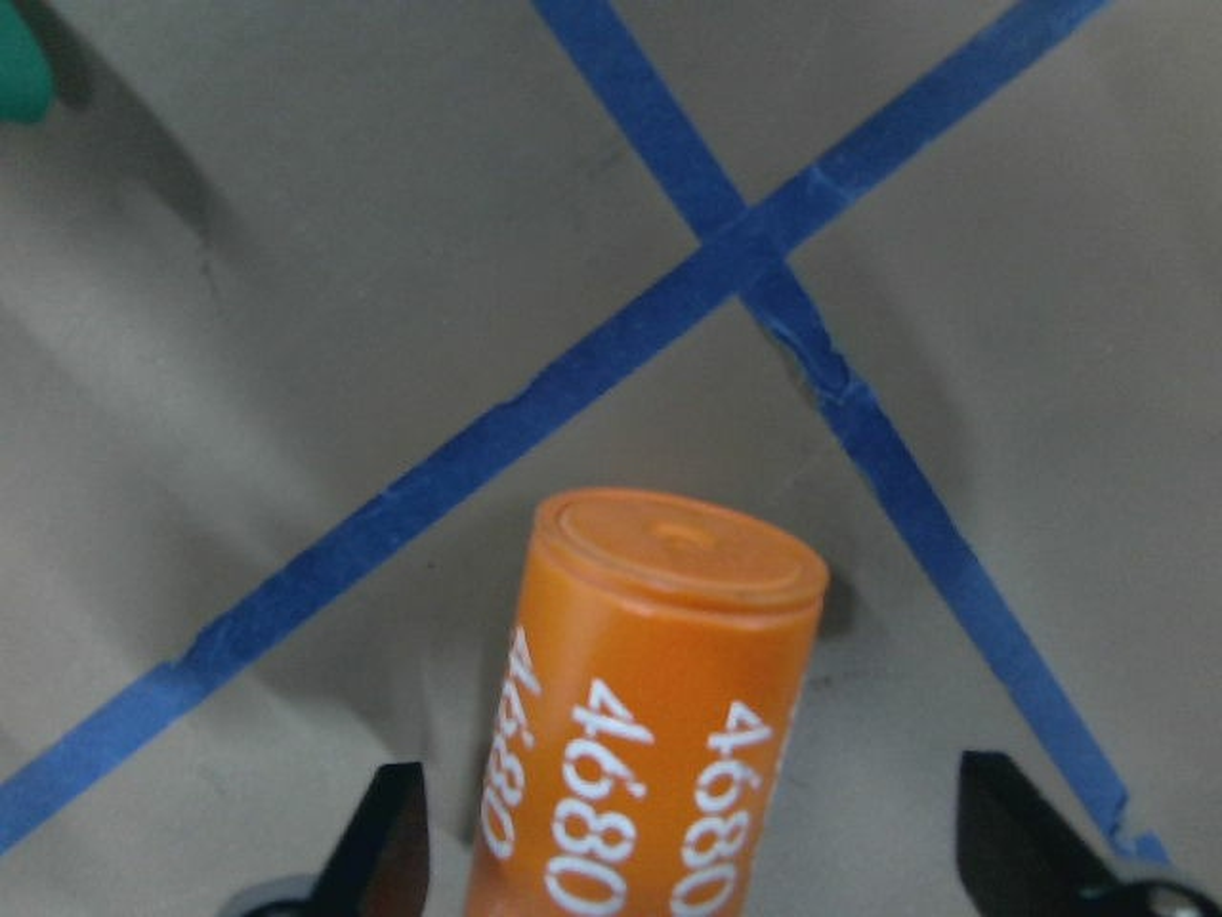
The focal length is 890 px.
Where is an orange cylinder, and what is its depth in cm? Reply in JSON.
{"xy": [669, 610], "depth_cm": 12.4}
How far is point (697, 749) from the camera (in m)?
0.128
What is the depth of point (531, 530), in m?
0.158
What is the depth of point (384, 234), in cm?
14.2
